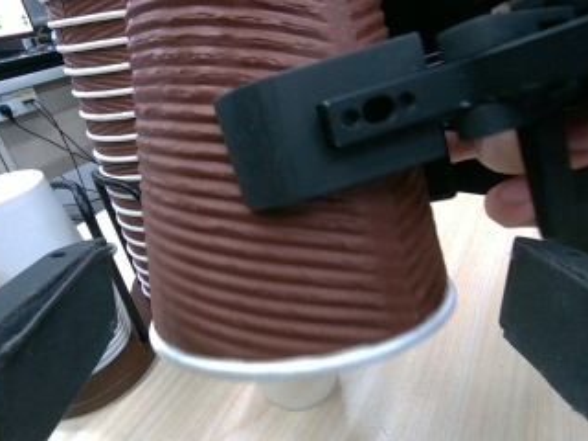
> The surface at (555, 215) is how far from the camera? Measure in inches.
3.1 in.
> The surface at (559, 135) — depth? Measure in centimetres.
7.4 cm.
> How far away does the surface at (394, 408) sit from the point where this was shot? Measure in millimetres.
243 mm.
